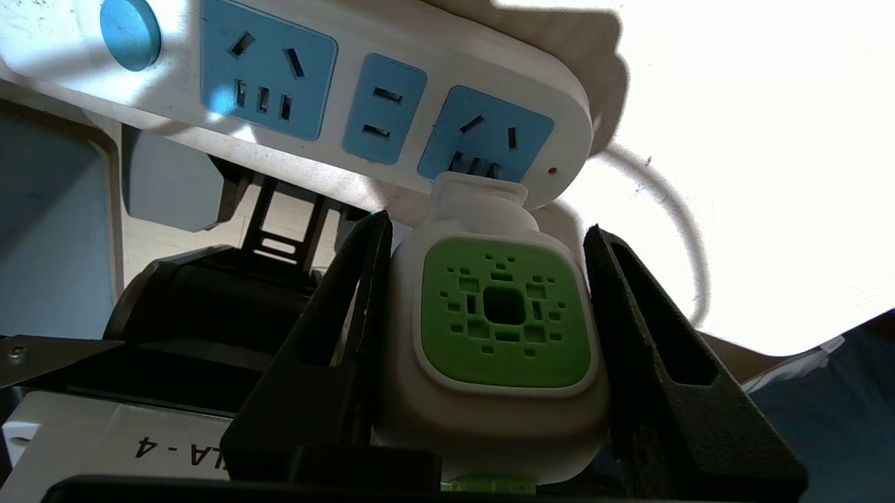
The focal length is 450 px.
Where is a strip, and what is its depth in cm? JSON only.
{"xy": [349, 63], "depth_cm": 13.5}
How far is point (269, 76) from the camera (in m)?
0.139
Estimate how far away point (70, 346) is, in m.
0.294
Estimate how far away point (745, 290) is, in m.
0.244
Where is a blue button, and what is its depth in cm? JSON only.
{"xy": [130, 24], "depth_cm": 12.7}
